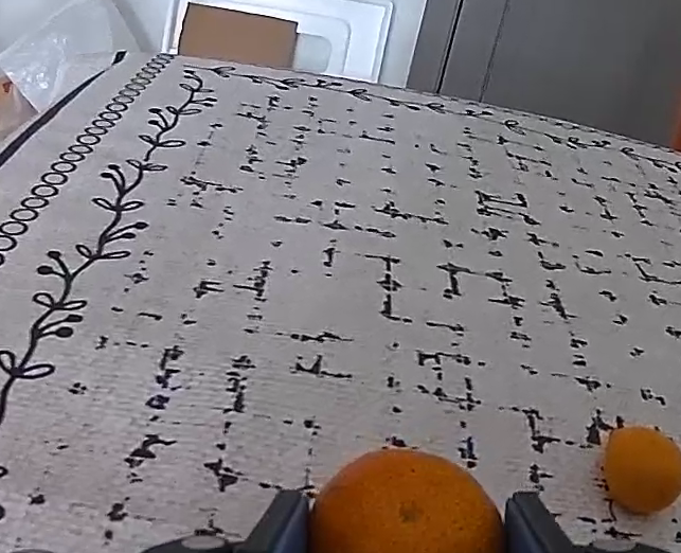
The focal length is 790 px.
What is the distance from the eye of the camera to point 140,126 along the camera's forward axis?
1.229 feet

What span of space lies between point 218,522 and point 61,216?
0.518 ft

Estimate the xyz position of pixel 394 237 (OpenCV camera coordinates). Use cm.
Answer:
(2.2, -1.6, 32.0)

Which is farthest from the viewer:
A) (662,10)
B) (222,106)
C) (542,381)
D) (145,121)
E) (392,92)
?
(662,10)

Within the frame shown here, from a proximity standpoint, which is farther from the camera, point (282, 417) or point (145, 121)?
point (145, 121)

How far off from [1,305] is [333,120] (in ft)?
0.762

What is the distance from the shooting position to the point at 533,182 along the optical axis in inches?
15.77

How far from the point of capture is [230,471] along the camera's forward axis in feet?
0.652

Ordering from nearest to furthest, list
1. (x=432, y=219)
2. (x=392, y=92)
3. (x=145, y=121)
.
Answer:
(x=432, y=219), (x=145, y=121), (x=392, y=92)

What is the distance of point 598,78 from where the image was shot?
1681mm

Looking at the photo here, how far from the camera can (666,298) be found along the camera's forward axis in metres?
0.314

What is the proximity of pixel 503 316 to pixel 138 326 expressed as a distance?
0.129 meters

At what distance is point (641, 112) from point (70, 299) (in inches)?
67.05

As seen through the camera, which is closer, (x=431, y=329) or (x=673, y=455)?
(x=673, y=455)

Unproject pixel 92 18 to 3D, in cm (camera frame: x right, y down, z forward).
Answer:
(-50.9, -52.4, 149.0)

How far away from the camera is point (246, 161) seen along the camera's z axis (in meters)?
0.361

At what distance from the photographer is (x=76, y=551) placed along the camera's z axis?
0.551 ft

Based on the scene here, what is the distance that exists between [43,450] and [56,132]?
207mm

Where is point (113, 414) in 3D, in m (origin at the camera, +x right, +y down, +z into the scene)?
(-0.062, 0.037, 0.207)

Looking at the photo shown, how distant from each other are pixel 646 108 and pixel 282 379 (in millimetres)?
1697

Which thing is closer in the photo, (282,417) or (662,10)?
(282,417)

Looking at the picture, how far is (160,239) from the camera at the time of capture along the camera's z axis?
29.2 cm

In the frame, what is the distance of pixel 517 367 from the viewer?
254 millimetres
